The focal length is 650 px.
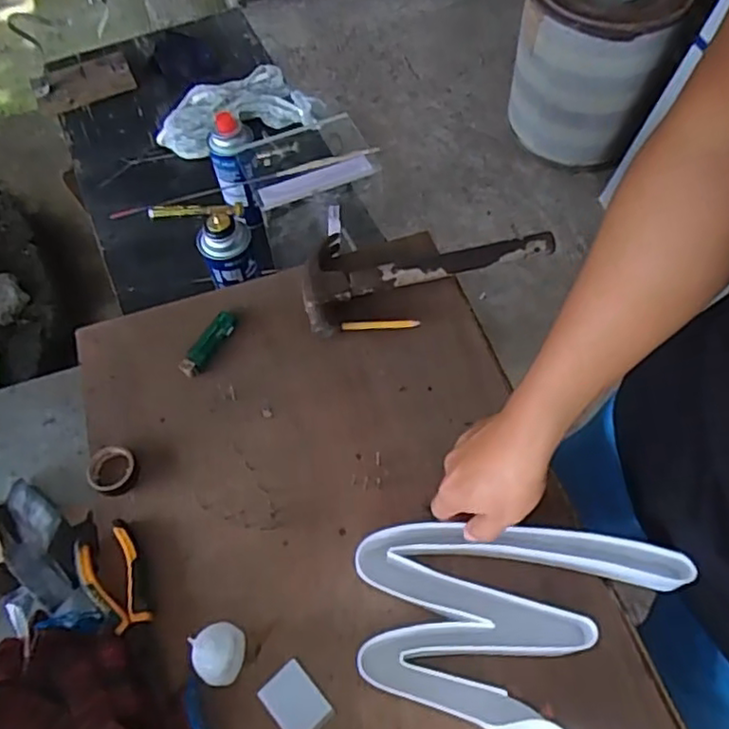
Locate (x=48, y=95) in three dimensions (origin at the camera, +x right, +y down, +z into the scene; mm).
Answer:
(-560, -479, 1136)

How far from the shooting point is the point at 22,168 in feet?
5.960

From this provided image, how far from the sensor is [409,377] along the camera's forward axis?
680 millimetres

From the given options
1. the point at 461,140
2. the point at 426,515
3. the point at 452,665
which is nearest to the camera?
the point at 452,665

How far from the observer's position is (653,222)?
15.03 inches

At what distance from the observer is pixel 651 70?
1.506m

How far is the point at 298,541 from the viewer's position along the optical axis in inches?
23.92

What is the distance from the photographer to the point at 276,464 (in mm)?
641

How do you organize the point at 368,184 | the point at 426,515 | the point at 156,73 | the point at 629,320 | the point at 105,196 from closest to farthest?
1. the point at 629,320
2. the point at 426,515
3. the point at 368,184
4. the point at 105,196
5. the point at 156,73

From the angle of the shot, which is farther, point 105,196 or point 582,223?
point 582,223

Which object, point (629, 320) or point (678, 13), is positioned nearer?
point (629, 320)

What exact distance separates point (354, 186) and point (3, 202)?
51.43 inches

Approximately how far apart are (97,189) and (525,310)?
107.0 centimetres

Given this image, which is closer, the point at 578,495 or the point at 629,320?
the point at 629,320

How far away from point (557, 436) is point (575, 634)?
0.585 ft

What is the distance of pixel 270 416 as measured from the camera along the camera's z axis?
66.6 centimetres

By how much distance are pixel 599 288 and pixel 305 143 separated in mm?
753

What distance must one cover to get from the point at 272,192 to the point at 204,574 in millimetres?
437

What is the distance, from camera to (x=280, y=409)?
2.199 ft

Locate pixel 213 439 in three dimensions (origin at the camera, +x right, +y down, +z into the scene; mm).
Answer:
(-149, 73, 655)

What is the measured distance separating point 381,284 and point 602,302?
32.5cm

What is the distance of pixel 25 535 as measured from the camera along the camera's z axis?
61.3 cm

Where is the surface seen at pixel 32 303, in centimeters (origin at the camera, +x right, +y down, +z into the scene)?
(-77.4, -14.5, 152.7)
